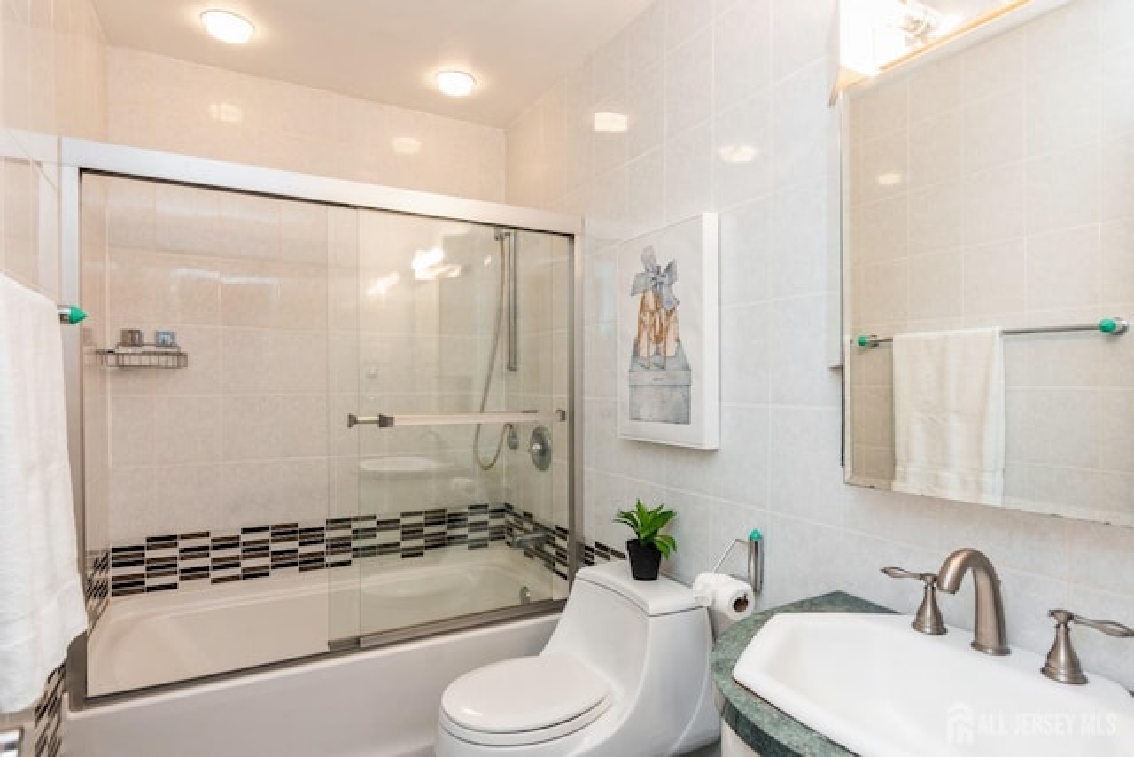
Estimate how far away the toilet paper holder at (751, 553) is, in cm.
156.0
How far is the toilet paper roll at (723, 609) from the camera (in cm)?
149.5
